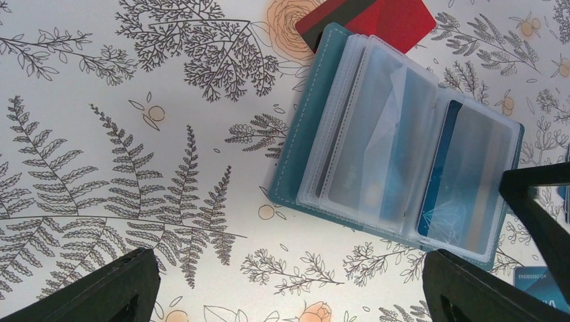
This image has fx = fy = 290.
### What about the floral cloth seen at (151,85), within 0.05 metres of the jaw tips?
no

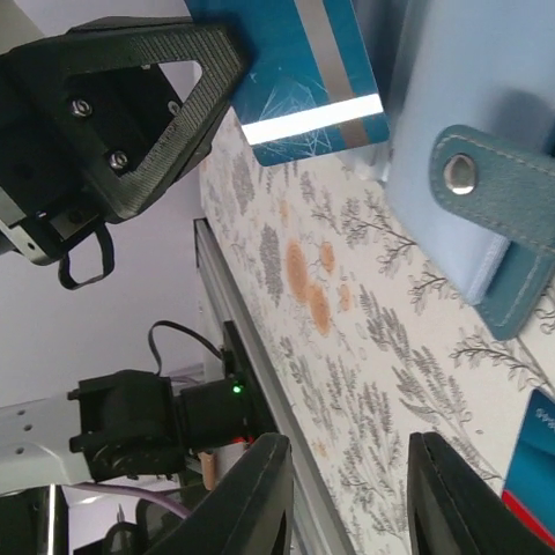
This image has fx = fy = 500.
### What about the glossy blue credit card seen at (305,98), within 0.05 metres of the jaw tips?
no

